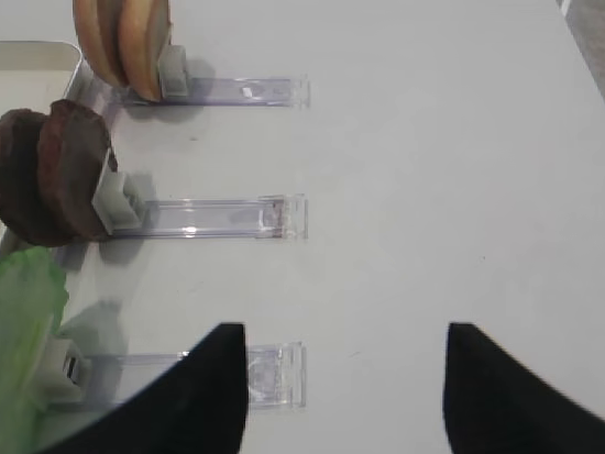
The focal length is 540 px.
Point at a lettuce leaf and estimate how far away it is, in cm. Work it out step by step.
Position in the image: (19, 340)
Opposite edges: (30, 248), (30, 451)
Apparent size = 451 - 248 = 203 px
True size ≈ 11.0 cm
Depth = focal length · true size / apparent size = 540 · 11.0 / 203 = 29.3 cm
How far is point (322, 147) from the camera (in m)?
0.452
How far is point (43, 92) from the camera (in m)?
0.476
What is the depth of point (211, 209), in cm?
40.9
